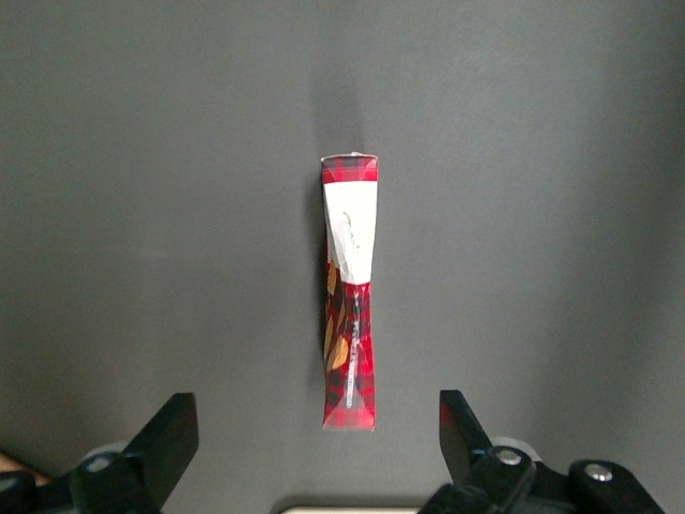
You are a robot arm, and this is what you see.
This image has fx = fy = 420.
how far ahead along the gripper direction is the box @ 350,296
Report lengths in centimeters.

Roughly 14.3 centimeters.

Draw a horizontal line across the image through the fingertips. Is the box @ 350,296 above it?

Yes.

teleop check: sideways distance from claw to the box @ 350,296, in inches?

Around 0.6 inches to the right.

